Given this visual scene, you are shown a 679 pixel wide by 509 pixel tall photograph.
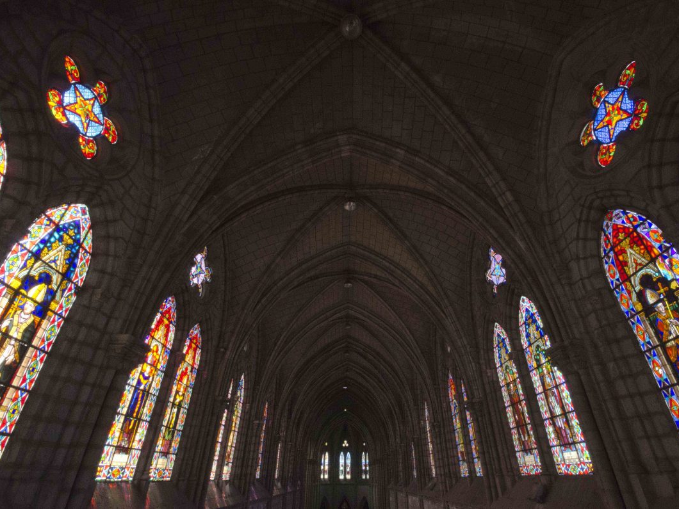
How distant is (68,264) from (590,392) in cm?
1087

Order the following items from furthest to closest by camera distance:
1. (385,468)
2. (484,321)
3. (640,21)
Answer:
(385,468) → (484,321) → (640,21)

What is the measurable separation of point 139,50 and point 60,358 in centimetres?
667

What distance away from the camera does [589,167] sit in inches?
329

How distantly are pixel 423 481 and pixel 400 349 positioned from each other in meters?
8.06

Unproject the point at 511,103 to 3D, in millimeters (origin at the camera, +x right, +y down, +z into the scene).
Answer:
(4219, -3703, 9666)

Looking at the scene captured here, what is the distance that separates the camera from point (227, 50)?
9526 millimetres

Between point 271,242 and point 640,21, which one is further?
point 271,242

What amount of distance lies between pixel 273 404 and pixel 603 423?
21.7 metres

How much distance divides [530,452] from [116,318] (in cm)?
1172

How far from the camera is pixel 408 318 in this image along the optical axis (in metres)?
20.1

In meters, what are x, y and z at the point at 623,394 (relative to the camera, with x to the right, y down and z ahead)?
(5.29, 2.61, 7.27)

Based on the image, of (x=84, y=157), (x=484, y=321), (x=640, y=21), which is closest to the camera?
(x=640, y=21)

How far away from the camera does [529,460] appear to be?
1169cm

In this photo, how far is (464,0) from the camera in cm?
853

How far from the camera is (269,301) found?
53.2 ft

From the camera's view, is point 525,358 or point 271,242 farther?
point 271,242

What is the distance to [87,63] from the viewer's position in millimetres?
8338

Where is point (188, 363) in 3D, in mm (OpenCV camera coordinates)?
(-5003, 3643, 13484)

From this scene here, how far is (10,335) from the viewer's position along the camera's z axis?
23.2 feet

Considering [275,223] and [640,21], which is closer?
[640,21]

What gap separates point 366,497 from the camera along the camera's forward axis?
162ft

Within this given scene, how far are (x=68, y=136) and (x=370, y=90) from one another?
7082 millimetres
